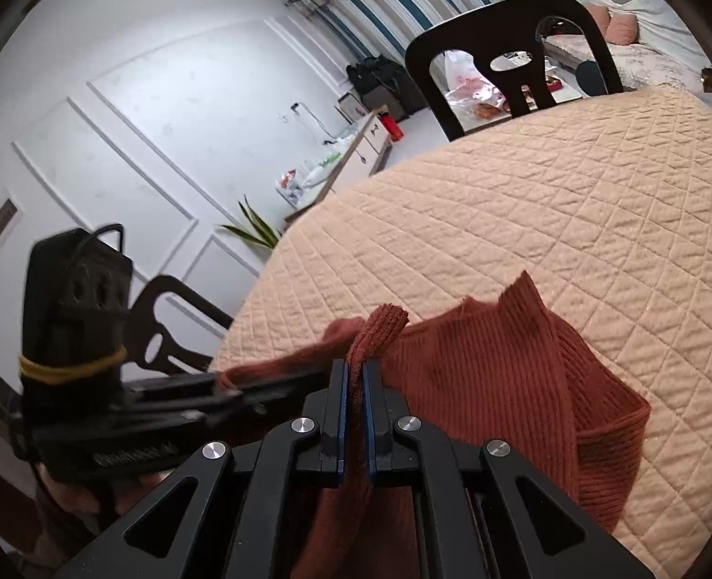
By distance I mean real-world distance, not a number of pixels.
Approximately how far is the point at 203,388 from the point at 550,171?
34.0cm

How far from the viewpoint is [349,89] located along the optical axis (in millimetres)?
2918

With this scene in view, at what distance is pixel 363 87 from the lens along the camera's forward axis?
9.636ft

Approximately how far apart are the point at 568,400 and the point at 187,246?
161.2 cm

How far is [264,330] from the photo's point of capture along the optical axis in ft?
1.24

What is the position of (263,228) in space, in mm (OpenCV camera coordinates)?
(-553, -369, 1638)

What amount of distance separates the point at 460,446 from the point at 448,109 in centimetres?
55.2

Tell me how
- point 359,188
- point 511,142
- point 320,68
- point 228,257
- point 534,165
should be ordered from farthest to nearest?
point 320,68, point 228,257, point 359,188, point 511,142, point 534,165

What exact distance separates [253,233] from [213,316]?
1.06 meters

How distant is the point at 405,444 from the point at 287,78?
2.99 m

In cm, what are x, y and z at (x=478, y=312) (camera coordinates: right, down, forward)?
(7.8, 1.4, 16.9)

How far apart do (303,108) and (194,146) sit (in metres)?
1.15

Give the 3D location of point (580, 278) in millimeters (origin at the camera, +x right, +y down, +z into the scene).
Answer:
(151, -8, 149)

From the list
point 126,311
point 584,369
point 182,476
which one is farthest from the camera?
point 126,311

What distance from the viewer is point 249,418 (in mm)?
101

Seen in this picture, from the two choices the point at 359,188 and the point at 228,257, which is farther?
the point at 228,257

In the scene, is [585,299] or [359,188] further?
[359,188]

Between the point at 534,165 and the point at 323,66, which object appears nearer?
the point at 534,165

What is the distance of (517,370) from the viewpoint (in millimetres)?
129

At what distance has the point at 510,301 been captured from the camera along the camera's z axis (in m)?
0.15

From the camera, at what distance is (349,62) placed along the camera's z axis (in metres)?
2.95

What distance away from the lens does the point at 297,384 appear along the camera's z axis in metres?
0.12

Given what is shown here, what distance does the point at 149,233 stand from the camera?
116.4cm
